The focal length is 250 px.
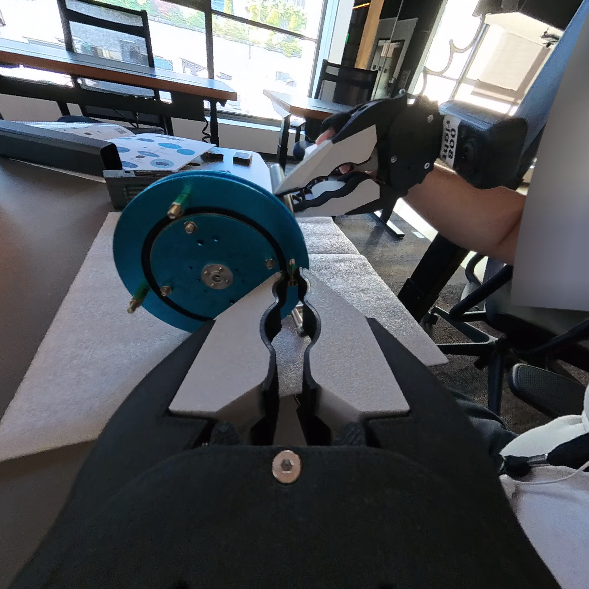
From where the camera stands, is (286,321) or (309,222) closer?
(286,321)

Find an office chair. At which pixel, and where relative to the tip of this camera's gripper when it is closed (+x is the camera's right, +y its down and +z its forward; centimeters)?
(510,334), offset (66.5, 13.9, 60.9)

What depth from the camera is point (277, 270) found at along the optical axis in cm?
15.6

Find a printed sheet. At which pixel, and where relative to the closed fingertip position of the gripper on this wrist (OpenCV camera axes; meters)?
(153, 153), offset (-0.282, -0.269, 0.342)

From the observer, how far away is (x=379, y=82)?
10.575ft

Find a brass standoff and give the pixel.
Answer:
(291,266)

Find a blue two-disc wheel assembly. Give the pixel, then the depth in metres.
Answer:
(207,252), 0.143 metres

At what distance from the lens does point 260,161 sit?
24.29 inches

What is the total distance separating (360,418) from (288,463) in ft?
0.070

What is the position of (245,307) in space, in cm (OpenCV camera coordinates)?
(-2.0, 0.6, 10.2)

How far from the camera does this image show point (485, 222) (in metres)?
0.343

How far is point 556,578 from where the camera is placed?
0.531 feet

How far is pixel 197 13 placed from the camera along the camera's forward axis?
239.5 centimetres

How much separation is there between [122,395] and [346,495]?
160mm

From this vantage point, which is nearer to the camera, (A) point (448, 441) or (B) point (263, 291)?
(A) point (448, 441)

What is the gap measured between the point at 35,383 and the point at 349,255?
0.311 metres

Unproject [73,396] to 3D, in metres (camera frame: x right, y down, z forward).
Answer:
(-0.133, 0.062, 0.149)

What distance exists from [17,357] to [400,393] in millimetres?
232

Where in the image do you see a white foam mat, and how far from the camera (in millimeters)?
(79, 334), 180 millimeters

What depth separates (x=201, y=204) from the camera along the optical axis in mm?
128

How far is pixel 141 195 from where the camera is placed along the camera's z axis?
0.122 meters

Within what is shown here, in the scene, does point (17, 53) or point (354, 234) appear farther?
point (354, 234)
